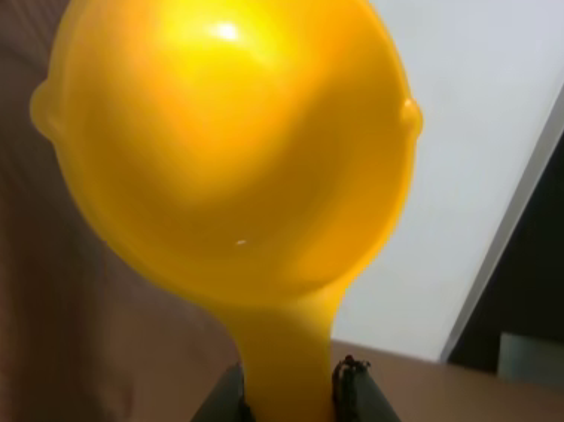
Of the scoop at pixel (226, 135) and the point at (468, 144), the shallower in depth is the scoop at pixel (226, 135).
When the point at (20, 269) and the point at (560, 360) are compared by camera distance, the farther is the point at (560, 360).
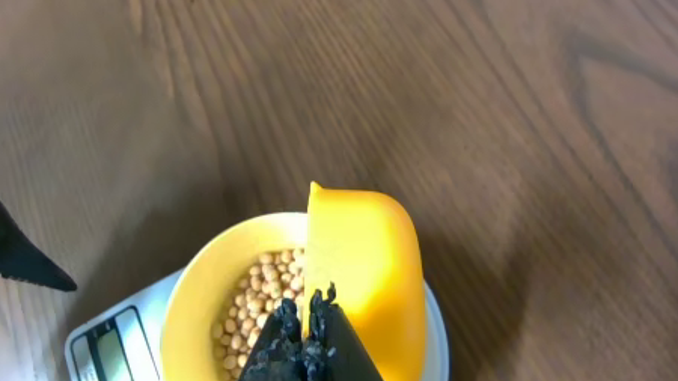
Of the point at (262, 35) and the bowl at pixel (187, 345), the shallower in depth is the bowl at pixel (187, 345).
